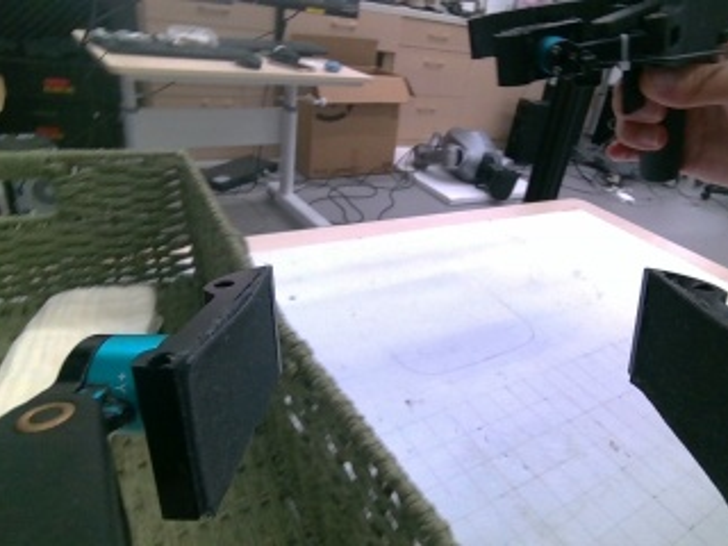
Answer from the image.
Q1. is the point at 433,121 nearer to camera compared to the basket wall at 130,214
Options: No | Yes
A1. No

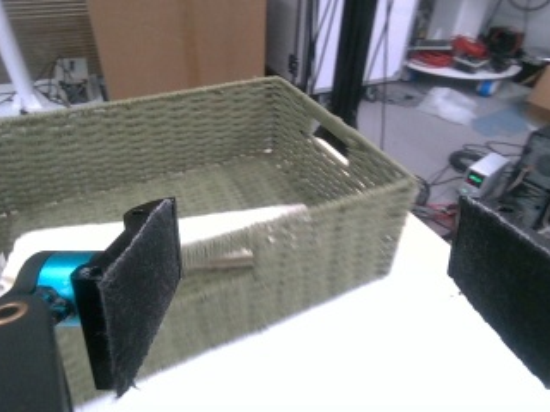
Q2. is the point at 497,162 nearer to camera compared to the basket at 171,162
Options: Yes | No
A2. No

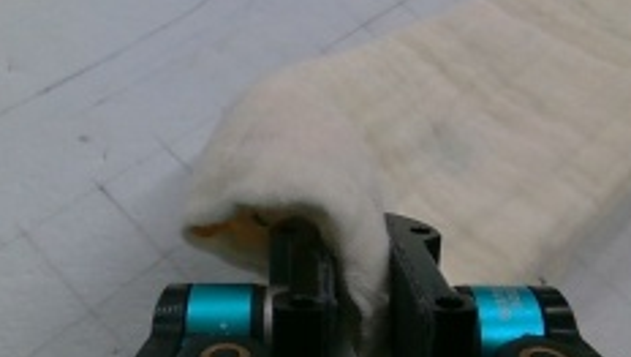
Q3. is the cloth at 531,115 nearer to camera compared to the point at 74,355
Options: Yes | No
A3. No

